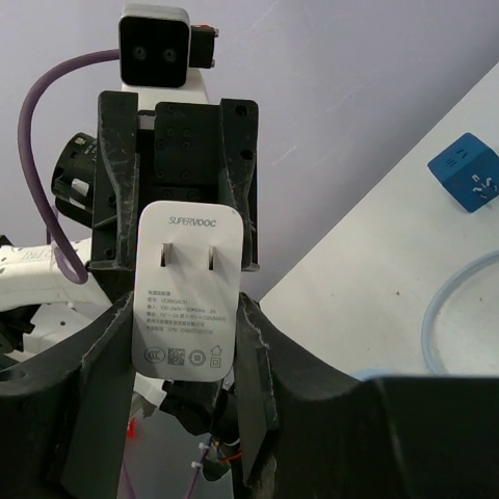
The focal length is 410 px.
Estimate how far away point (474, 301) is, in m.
0.41
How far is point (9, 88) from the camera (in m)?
0.66
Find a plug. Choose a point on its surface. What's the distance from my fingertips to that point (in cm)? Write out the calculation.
Where the fingertips would meet: pixel (187, 301), depth ≈ 14.9 cm
Plug: pixel (471, 172), depth ≈ 45.7 cm
Forward = object depth − fingertip depth = 45.7 − 14.9 = 30.8 cm
Right of the fingertips ≈ 30.9 cm
Down from the fingertips ≈ -11.1 cm
Distance = √(forward² + right² + down²) = √(30.8² + 30.9² + (-11.1)²) = 45.0 cm
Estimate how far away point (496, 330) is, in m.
0.37
